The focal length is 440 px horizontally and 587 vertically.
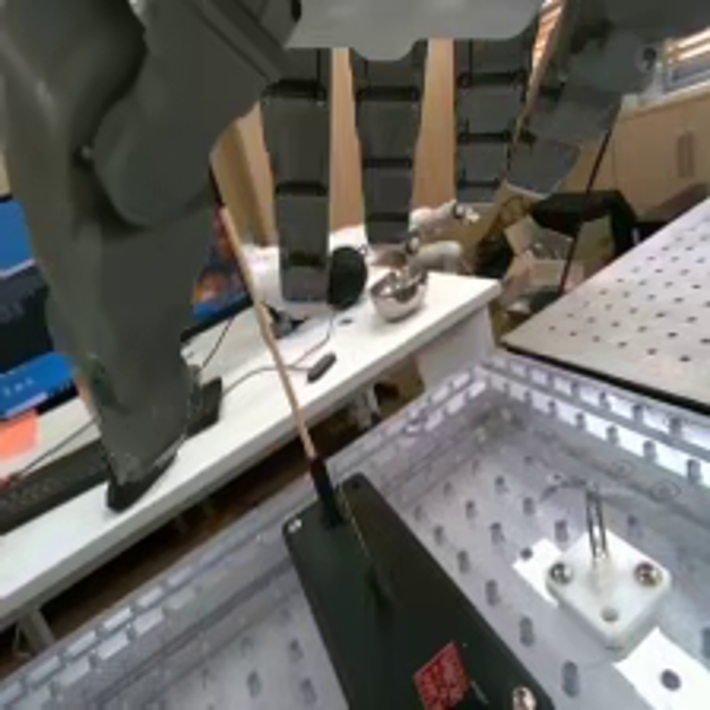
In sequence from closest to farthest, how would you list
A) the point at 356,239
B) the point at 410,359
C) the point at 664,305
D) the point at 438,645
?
the point at 438,645 → the point at 664,305 → the point at 410,359 → the point at 356,239

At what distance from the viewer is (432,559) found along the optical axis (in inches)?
9.67

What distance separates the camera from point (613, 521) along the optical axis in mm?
232

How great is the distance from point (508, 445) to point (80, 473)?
0.73m

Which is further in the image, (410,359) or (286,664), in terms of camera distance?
(410,359)

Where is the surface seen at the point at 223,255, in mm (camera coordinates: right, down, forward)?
(-293, -159, 932)

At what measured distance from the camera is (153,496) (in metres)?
0.61

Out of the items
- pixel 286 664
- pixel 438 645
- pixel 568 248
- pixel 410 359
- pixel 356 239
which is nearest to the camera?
pixel 438 645

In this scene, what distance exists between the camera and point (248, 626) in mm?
270

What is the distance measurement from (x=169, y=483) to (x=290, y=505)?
0.35 m

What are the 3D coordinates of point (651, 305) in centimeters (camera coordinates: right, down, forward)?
(26.6, -3.3, 39.2)

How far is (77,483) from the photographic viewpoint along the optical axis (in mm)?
716

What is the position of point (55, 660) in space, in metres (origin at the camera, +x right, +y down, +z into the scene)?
(-0.218, 0.166, 0.309)

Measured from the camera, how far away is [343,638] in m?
0.23

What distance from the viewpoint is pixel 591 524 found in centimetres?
19.9

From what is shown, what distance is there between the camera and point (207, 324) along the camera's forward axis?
0.94m

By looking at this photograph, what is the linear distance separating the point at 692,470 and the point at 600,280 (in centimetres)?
27.5

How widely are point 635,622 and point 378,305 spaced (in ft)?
2.15

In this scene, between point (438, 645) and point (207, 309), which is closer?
point (438, 645)

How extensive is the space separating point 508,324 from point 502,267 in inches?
34.67

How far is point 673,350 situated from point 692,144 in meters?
2.59

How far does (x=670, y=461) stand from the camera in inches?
9.85

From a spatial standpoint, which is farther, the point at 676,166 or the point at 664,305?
the point at 676,166
